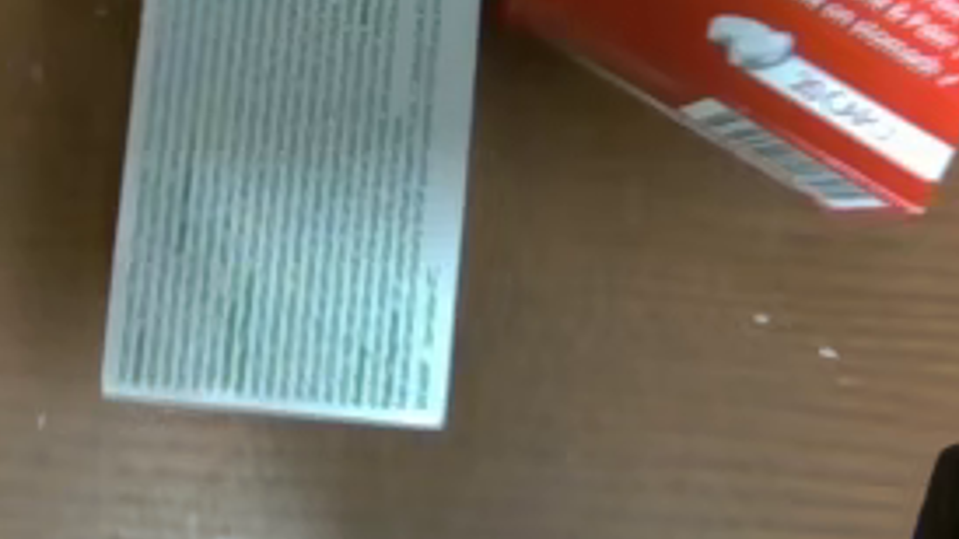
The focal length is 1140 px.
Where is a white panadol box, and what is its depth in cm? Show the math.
Location: (285, 271)
Edges: (144, 8), (475, 39)
Size in pixels = √((475 - 144)² + (39 - 8)²) = 332 px
Real size ≈ 5.0 cm
Depth = focal length · real size / size in pixels = 1140 · 5.0 / 332 = 17.2 cm
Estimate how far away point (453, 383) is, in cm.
18.8
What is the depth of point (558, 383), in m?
0.188
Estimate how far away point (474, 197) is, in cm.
19.2
